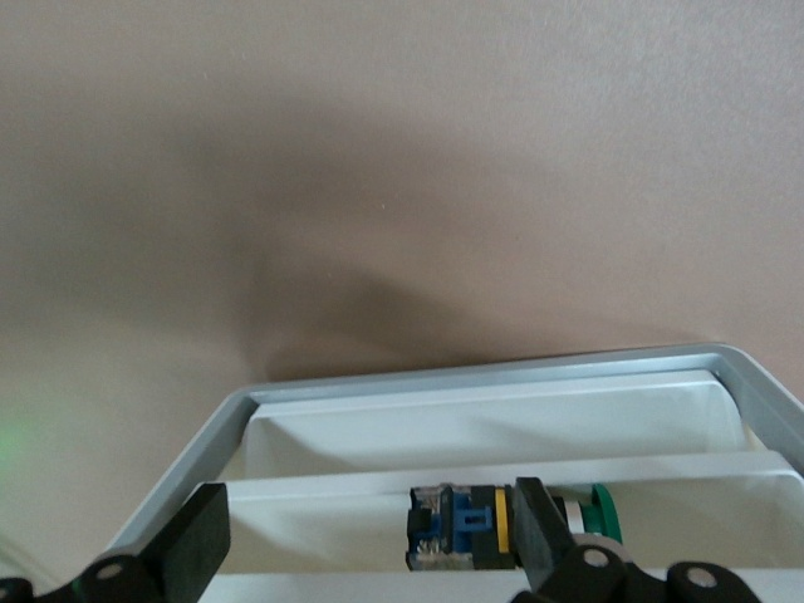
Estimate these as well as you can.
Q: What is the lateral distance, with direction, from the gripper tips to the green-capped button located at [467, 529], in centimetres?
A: Right: 3.2cm
